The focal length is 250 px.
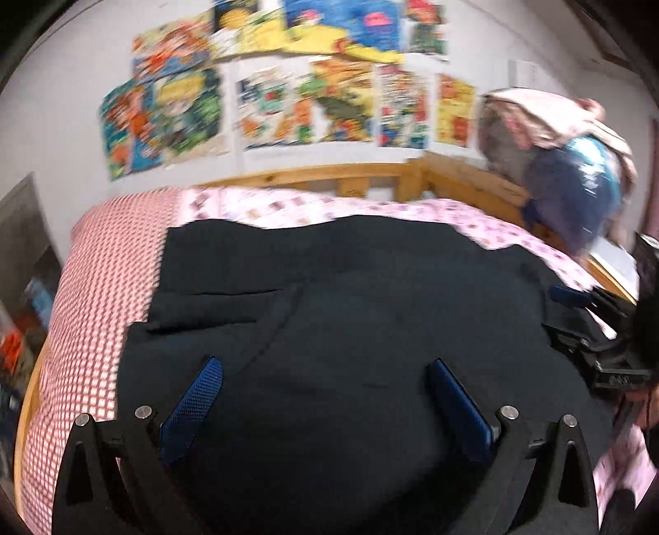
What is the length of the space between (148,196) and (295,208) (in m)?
0.25

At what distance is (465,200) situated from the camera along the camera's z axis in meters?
0.77

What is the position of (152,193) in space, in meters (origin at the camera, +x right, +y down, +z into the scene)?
(-0.269, -0.143, 0.310)

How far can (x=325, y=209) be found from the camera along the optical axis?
0.43 metres

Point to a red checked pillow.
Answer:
[95,288]

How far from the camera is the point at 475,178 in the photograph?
71.4cm

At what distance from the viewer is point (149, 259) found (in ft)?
0.84

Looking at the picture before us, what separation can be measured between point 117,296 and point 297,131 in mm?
845

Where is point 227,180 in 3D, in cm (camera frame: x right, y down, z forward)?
(-34.5, -36.9, 80.1)

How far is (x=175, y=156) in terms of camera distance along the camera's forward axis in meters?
0.72

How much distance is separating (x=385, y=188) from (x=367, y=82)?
47.0 cm

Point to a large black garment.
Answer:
(350, 313)

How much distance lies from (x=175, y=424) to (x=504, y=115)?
80.6 centimetres

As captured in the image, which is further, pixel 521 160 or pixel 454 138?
pixel 454 138

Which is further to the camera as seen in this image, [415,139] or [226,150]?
[415,139]

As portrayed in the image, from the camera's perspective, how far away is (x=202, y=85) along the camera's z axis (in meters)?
0.60

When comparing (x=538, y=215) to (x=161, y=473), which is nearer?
(x=161, y=473)

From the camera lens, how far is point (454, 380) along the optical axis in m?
0.09

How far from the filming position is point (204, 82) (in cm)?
59.5
